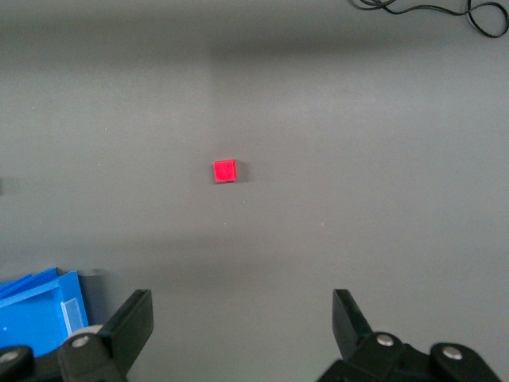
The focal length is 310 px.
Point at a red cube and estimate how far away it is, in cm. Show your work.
Location: (225, 169)
Edges: (224, 160), (226, 182)
Size in the image = √((226 - 224)² + (182 - 160)²) = 22 px
Real size ≈ 4.1 cm
Depth = focal length × real size / size in the image = 310 × 4.1 / 22 = 57.8 cm
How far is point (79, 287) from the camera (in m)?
0.652
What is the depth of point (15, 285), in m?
0.561
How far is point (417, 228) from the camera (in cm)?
59.1
